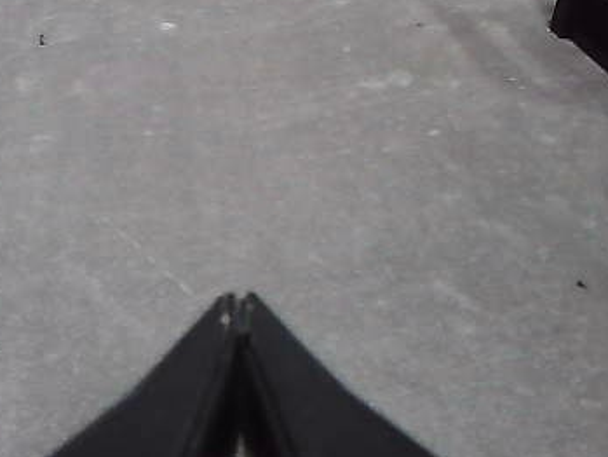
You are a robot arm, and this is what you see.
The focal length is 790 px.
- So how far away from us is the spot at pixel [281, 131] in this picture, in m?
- 0.396 metres
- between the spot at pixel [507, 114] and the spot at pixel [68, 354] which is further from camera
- The spot at pixel [507, 114]
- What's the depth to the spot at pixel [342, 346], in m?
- 0.288 metres
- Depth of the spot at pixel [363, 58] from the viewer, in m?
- 0.465 metres
